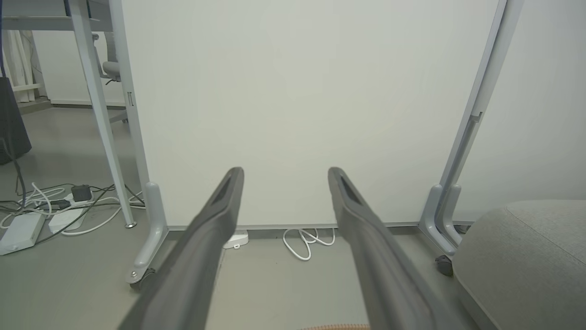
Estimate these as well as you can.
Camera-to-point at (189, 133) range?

Approximately 0.633 m

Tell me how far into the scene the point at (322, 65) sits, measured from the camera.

Approximately 0.596 m

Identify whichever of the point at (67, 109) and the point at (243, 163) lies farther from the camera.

The point at (67, 109)

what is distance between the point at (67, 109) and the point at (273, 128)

Approximately 3.042 m

